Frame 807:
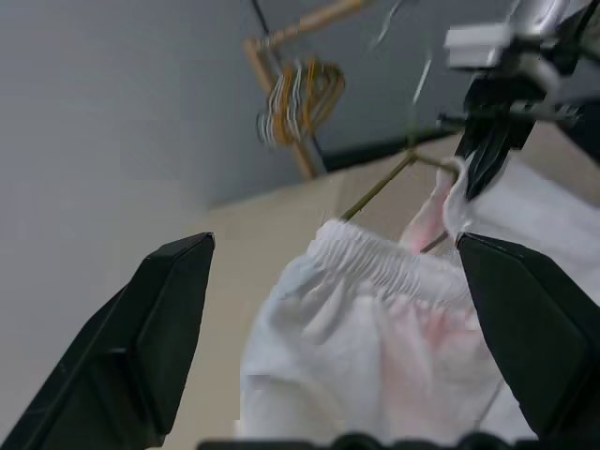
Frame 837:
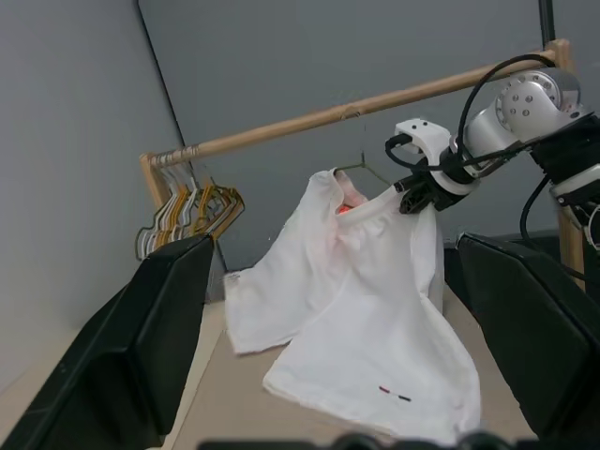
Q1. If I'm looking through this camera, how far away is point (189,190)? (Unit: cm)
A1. 76

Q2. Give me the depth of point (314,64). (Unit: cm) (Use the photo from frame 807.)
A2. 78

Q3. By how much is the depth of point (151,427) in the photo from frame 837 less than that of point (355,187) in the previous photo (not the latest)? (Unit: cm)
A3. 67

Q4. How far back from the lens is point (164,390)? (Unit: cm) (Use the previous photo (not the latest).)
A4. 7

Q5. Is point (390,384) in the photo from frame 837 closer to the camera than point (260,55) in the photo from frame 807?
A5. Yes.

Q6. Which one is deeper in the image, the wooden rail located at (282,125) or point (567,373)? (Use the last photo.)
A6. wooden rail located at (282,125)

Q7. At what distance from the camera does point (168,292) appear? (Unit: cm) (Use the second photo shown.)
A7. 7

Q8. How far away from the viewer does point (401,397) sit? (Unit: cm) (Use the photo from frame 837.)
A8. 39

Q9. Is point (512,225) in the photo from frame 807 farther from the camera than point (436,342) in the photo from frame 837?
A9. No.

